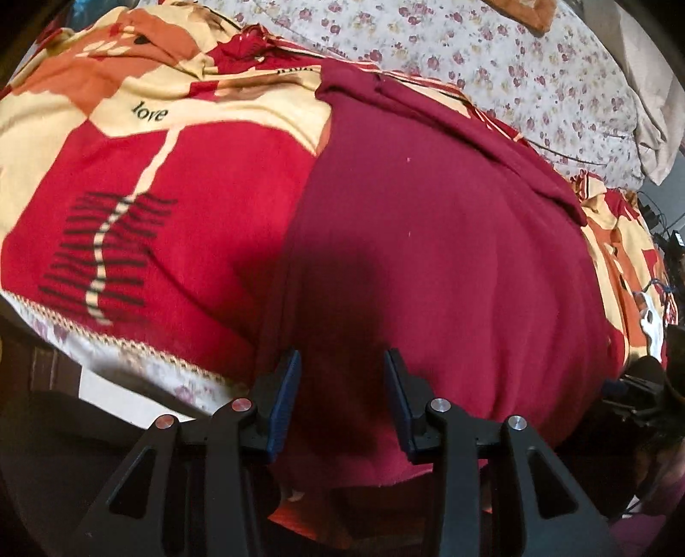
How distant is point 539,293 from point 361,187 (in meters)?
0.168

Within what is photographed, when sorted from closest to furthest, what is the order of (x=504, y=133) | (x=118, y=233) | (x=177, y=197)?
(x=118, y=233)
(x=177, y=197)
(x=504, y=133)

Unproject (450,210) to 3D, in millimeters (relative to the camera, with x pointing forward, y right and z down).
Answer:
(176, 79, -57)

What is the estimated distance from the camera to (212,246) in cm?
12.0

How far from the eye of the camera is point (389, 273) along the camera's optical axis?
0.464 feet

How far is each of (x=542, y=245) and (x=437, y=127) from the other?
0.546 ft

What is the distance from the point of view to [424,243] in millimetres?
157

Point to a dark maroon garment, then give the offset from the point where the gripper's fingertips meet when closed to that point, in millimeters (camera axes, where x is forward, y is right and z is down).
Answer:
[436,257], offset (25, 58, -53)

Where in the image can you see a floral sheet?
[513,64]

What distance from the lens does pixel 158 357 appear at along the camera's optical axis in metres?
0.133

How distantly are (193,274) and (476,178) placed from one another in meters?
0.241

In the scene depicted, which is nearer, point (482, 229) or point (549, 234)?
point (482, 229)

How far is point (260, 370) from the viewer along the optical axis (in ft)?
0.368

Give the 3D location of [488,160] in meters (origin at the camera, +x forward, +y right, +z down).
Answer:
(0.247, 0.170, -0.149)

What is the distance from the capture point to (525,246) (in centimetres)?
19.3

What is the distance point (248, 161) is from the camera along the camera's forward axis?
0.483 ft

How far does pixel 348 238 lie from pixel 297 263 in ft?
0.105

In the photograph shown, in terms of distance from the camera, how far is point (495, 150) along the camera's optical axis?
0.825 feet

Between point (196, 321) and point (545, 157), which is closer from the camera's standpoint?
point (196, 321)
